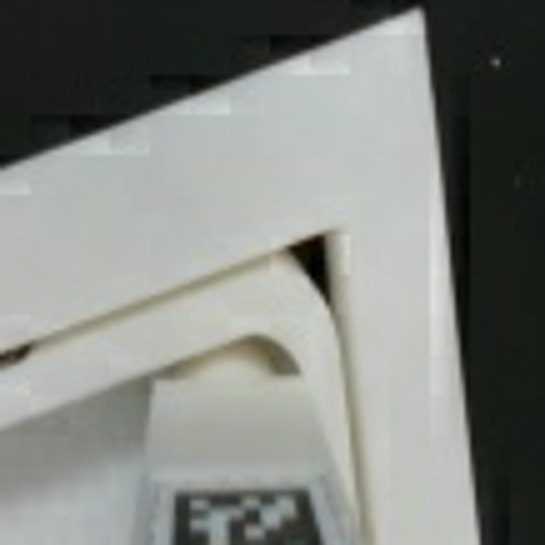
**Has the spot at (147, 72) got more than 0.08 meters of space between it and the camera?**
Yep

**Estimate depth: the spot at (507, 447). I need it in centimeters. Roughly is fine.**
19 centimeters

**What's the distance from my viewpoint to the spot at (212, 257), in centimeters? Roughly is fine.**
15 centimeters

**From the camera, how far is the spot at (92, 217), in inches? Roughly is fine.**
6 inches

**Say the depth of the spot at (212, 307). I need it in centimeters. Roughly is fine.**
16 centimeters

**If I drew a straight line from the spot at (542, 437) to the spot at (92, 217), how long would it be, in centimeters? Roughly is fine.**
11 centimeters

